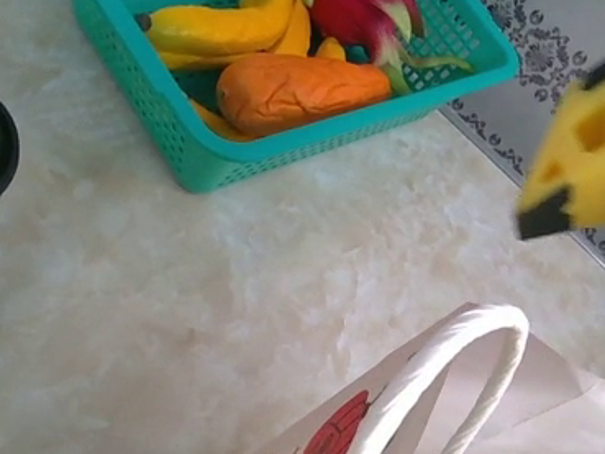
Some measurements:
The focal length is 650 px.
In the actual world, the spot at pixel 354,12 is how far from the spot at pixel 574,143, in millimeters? Approximately 464 mm.
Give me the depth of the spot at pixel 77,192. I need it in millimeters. Depth: 461 mm.
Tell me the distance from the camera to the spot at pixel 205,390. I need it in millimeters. It's about 423 mm away.
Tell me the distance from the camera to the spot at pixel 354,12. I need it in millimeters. 590 mm from the camera.
